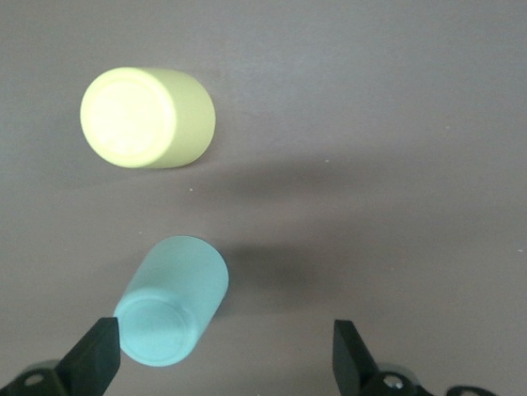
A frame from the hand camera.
The camera is separated from the yellow cup at column 146, row 117 by 20.4 centimetres.
The light blue tumbler at column 175, row 293 sits 22.1 centimetres from the camera.
The distance from the yellow cup at column 146, row 117 to the light blue tumbler at column 175, row 293 is 10.6 centimetres.
Edge to edge, the yellow cup at column 146, row 117 spans 5.6 centimetres.
